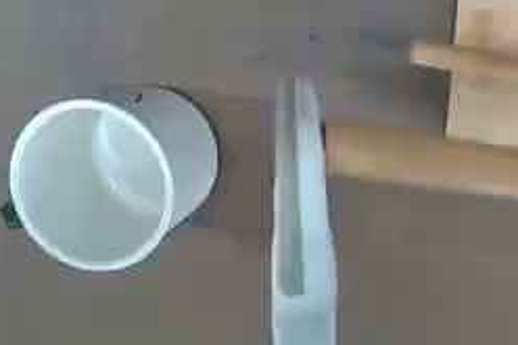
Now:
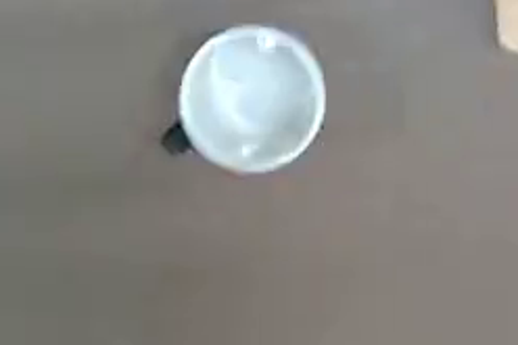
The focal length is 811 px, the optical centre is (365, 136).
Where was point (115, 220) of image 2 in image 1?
out of view
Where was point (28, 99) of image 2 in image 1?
out of view
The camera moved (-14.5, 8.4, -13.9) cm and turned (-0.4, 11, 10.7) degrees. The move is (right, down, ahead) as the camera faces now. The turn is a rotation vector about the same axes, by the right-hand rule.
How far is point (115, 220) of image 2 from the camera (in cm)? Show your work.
Match in image 1: out of view, so can't triangulate
Depth by eye ≈ 63.9 cm
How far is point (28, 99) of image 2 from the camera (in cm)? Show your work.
Match in image 1: out of view, so can't triangulate
Depth by eye ≈ 61.5 cm
